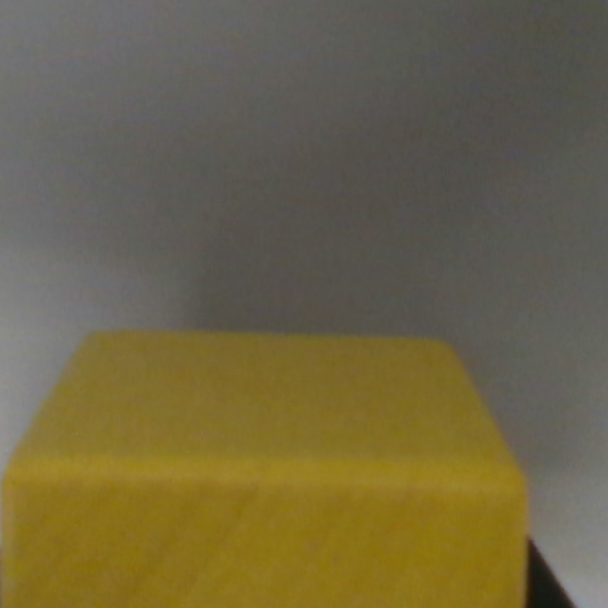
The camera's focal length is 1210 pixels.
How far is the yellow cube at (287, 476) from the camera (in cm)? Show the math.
True span: about 4.2 cm
Opposite edges: (4, 476), (521, 476)
Apparent span = 521 - 4 = 517 px
Depth = focal length * true span / apparent span = 1210 * 4.2 / 517 = 9.8 cm
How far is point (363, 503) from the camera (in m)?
0.10
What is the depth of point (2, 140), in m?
0.15
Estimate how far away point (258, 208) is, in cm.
15.4
